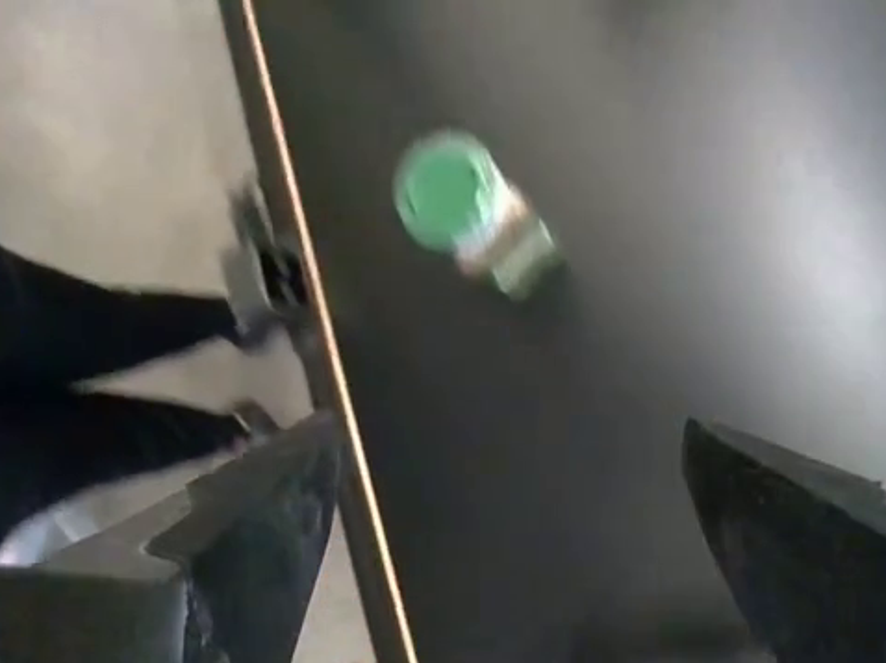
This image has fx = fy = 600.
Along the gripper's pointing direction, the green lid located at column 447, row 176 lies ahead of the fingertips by 15 centimetres.
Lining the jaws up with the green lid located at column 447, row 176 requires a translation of 2 centimetres to the left and 3 centimetres up.
